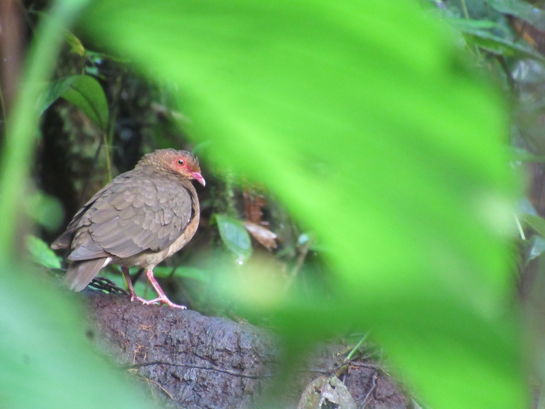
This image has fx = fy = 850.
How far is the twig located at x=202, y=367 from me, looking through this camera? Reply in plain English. From the lens, the twig located at x=202, y=367 is about 86.9 cm away.
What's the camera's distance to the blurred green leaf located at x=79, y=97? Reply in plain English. The blurred green leaf located at x=79, y=97 sits 97.6 cm from the camera.
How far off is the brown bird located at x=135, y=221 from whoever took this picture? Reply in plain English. The brown bird located at x=135, y=221 sits 94.6 cm from the camera.
